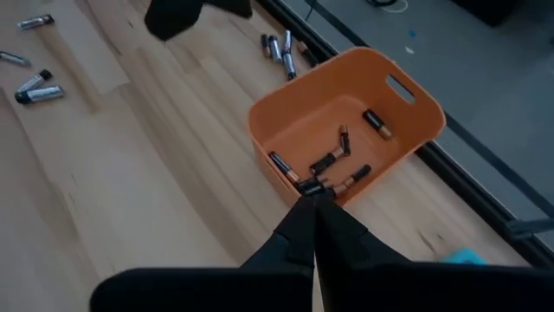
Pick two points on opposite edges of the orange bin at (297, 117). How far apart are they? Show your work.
Actual size ≈ 15.5 cm
Edge pixels: (304, 75), (379, 177)
Size in the image = √((379 - 304)² + (177 - 75)²) = 127 px
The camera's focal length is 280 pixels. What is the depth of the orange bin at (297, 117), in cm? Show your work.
Distance from the camera = focal length · actual size / size in the image = 280 · 15.5 / 127 = 34.2 cm
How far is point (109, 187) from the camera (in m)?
0.318
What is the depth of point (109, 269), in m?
0.282
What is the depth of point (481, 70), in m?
1.720
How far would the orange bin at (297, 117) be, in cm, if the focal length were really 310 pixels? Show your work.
Distance from the camera = focal length · actual size / size in the image = 310 · 15.5 / 127 = 37.8 cm
